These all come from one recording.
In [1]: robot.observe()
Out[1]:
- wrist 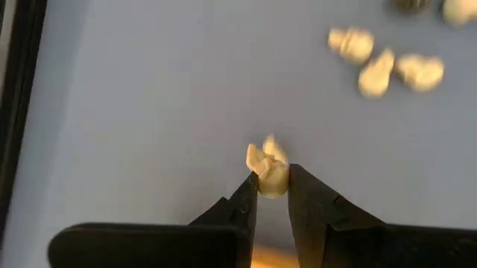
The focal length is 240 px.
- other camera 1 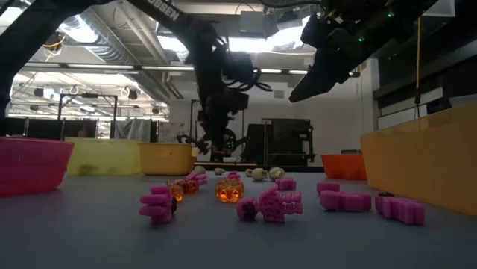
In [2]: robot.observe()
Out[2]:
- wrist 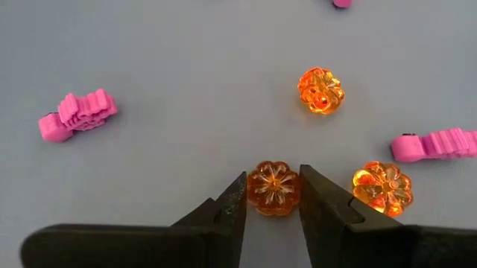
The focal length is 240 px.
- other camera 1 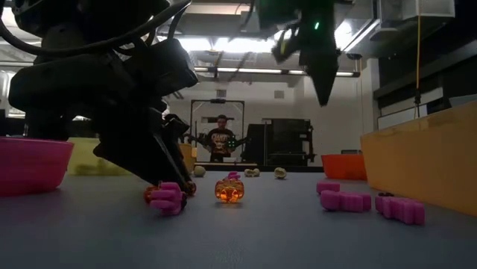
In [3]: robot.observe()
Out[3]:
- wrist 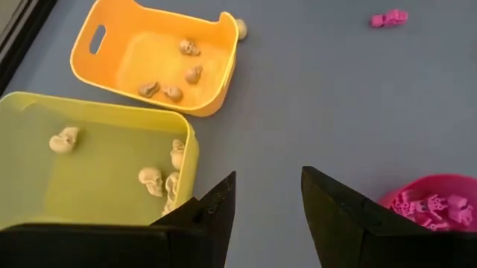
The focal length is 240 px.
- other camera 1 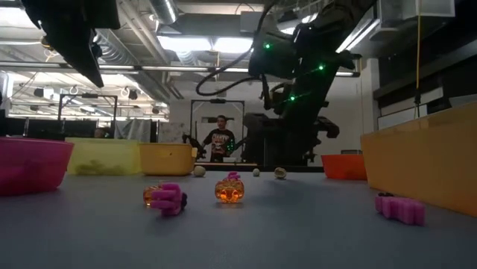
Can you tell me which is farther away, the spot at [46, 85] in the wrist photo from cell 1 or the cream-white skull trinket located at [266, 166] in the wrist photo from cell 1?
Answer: The spot at [46, 85] in the wrist photo from cell 1 is the more distant one.
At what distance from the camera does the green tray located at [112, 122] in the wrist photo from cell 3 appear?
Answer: About 26.3 centimetres.
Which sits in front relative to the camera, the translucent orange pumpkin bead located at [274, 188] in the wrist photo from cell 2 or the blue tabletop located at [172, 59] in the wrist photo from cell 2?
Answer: It looks like the translucent orange pumpkin bead is nearer.
